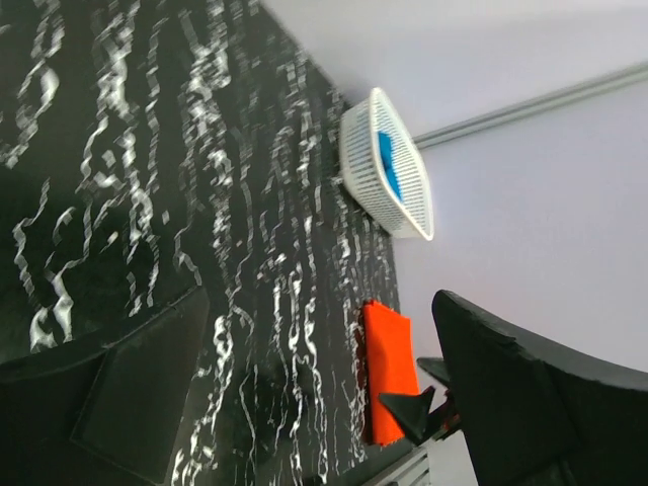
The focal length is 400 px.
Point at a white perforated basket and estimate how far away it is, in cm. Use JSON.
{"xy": [408, 218], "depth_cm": 79.5}
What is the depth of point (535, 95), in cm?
88.9
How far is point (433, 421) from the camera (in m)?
0.525
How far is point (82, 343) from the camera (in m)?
0.090
